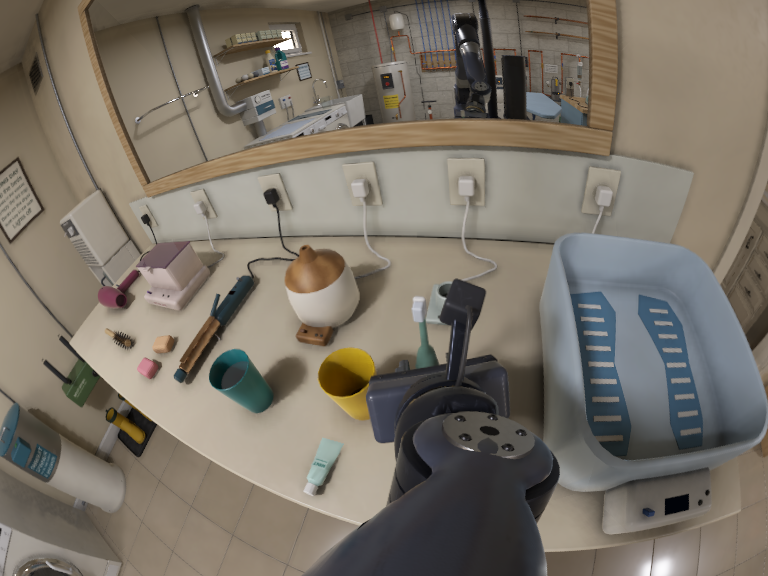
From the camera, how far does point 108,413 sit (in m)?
1.202

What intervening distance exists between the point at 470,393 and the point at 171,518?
5.897 feet

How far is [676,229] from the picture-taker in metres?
0.446

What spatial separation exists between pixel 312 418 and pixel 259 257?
49.4cm

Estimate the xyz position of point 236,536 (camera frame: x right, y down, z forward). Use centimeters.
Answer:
(-66.5, 112.1, 90.1)

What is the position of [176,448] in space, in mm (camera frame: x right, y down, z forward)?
(-1185, 917, 1247)

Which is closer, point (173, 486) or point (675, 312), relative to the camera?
point (675, 312)

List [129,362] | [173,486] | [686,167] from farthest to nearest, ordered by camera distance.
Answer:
1. [173,486]
2. [129,362]
3. [686,167]

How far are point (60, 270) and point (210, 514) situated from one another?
1579 mm

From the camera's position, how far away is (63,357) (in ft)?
3.287

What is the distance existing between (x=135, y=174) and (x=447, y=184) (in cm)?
109.4

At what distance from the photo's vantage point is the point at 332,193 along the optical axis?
0.659 m

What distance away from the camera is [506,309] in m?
0.486

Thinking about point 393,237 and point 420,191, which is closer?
point 420,191

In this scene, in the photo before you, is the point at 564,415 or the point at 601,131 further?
the point at 601,131

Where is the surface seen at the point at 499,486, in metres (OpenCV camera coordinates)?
(0.035, 0.060, 0.072)

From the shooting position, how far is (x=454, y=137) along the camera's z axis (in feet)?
1.575

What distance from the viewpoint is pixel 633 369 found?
0.318 meters

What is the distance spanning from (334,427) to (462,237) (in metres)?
0.439

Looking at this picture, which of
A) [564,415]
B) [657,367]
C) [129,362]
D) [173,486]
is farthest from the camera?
[173,486]

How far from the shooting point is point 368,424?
38.7 centimetres

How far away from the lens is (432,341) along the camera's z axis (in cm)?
47.0

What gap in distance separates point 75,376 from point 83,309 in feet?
1.359
